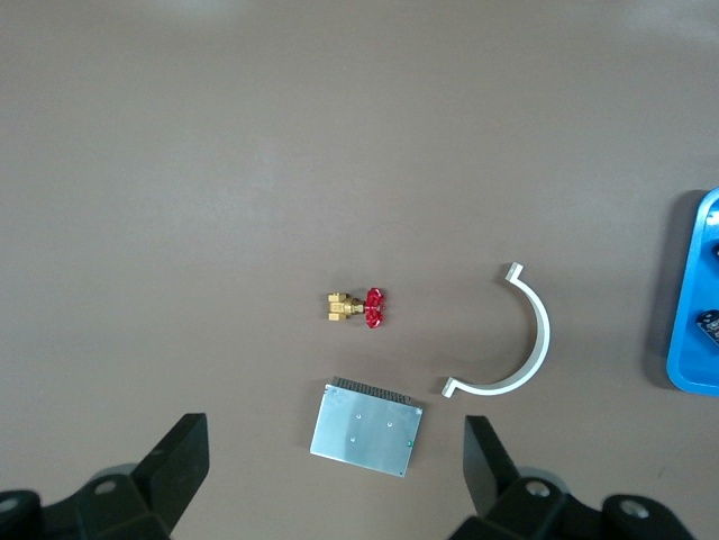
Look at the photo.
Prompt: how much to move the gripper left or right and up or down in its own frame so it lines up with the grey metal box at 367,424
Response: 16 mm right / 167 mm down

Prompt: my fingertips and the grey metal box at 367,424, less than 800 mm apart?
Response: Yes

